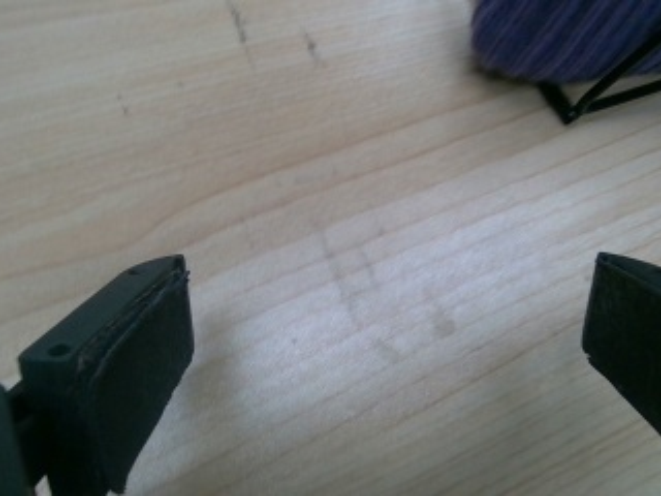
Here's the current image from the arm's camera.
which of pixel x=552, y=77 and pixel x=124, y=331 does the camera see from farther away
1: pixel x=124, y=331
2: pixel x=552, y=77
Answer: 2
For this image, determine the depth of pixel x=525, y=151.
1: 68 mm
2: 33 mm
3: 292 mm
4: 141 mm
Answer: 4
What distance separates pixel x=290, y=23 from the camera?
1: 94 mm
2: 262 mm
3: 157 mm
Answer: 3
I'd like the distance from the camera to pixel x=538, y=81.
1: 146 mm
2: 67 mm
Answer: 1
